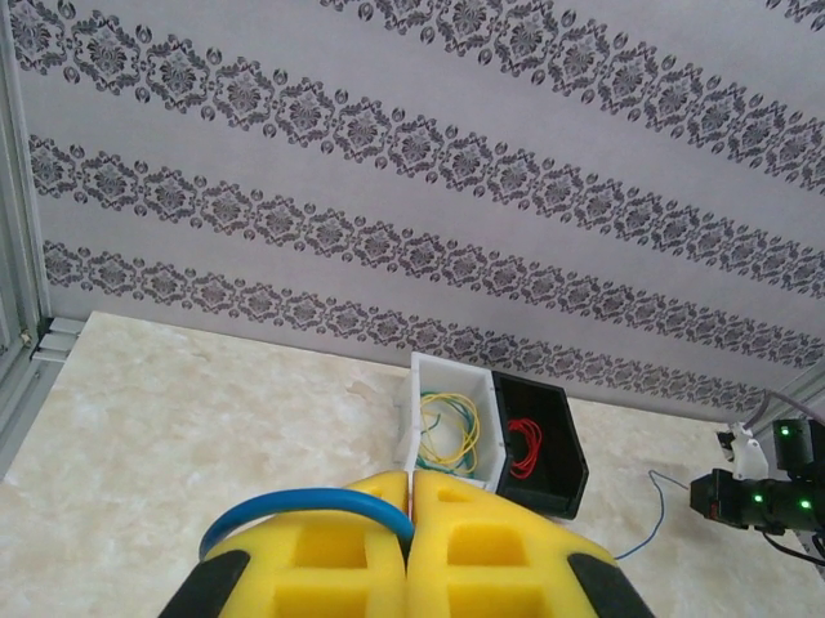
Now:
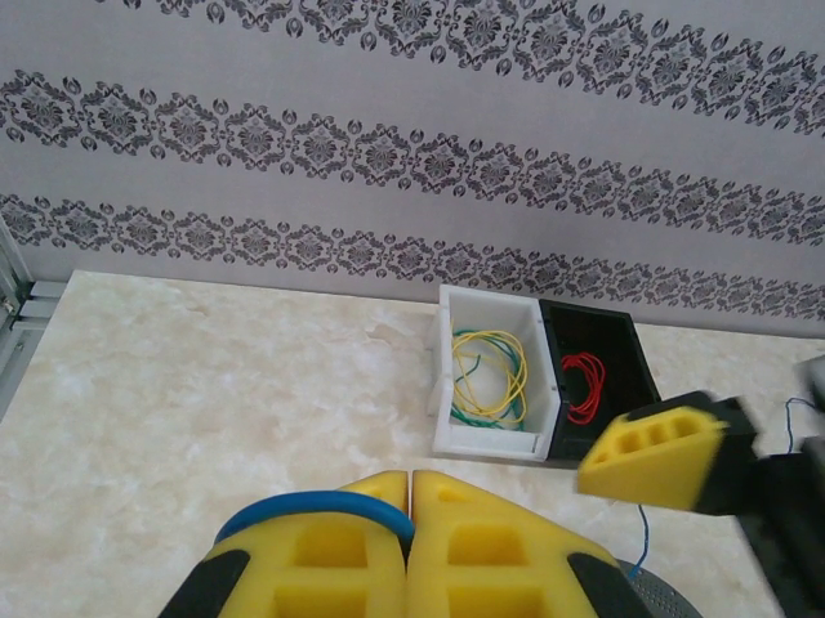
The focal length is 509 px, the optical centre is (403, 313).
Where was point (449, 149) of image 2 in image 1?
[431, 245]
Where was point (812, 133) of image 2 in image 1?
[699, 261]
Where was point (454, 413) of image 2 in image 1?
[418, 461]
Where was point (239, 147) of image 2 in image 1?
[264, 226]
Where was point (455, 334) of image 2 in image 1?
[421, 394]
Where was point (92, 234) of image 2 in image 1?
[118, 282]
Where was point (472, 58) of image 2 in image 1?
[456, 183]
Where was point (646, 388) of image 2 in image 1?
[574, 451]
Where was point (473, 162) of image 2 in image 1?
[449, 257]
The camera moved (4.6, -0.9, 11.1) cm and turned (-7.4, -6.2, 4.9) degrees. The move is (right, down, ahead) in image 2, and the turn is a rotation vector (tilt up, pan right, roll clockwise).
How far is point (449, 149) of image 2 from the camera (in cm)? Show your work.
Same point in image 1: (431, 245)
Lens distortion: small
Without the rotation = (431, 245) rotated by (7.4, 6.2, -4.9) degrees = (479, 171)
Disparity in x = 479 - 449 = 30 px
Pixels from centre = 479 - 403 = 76 px
Depth = (focal length * move right - pixels from centre * move ahead) / disparity = (509 * 4.6 - 76 * 11.1) / 30 = (2341.4 - 843.6) / 30 = 1497.8 / 30 = 49.9 cm
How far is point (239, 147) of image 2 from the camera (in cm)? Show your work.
Same point in image 1: (264, 226)
Lens distortion: small
Without the rotation = (264, 226) rotated by (7.4, 6.2, -4.9) degrees = (309, 170)
Disparity in x = 309 - 239 = 70 px
Pixels from centre = 309 - 403 = -94 px
Depth = (focal length * move right - pixels from centre * move ahead) / disparity = (509 * 4.6 - (-94) * 11.1) / 70 = (2341.4 - (-1043.4)) / 70 = 3384.8 / 70 = 48.4 cm
